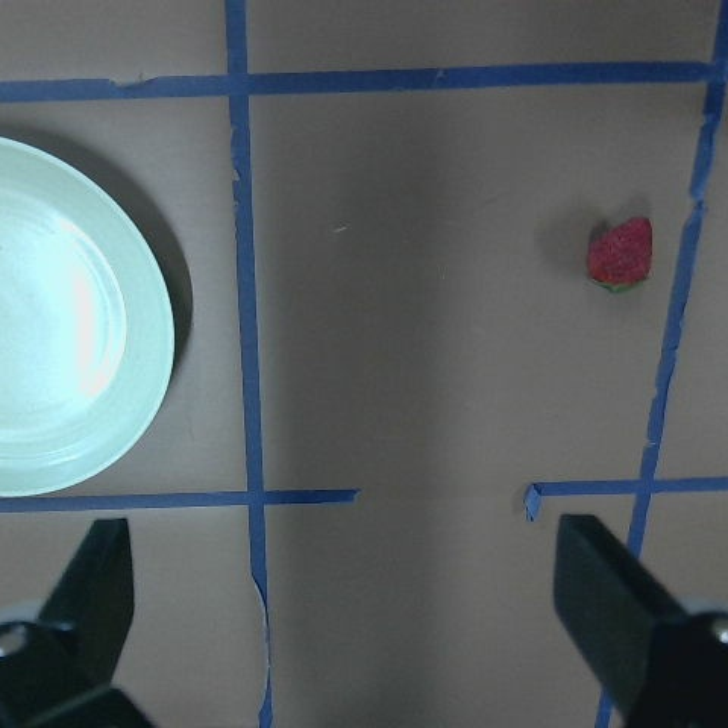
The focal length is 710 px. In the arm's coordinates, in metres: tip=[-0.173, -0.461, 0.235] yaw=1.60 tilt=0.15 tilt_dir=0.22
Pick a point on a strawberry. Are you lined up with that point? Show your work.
Strawberry: at (621, 254)
Spot straight below the gripper: (308, 281)
Gap right in the picture ≈ 0.156 m
Gap up in the picture ≈ 0.016 m
Picture right, in the arm's axes = (cos(yaw), sin(yaw)) = (cos(1.60), sin(1.60)) = (-0.029, 1.000)
Picture up, in the arm's axes = (-sin(yaw), cos(yaw)) = (-1.000, -0.029)
Move = gap right · picture right + gap up · picture up = 0.156 · (-0.029, 1.000) + 0.016 · (-1.000, -0.029) = (-0.021, 0.156) m
Target = tip + move = (-0.173, -0.461) + (-0.021, 0.156) = (-0.194, -0.305) m
Length of the move = √((-0.021)² + 0.156²) = 0.157 m
Lined up (within 0.02 m)? 0.157 ≥ 0.02, so no
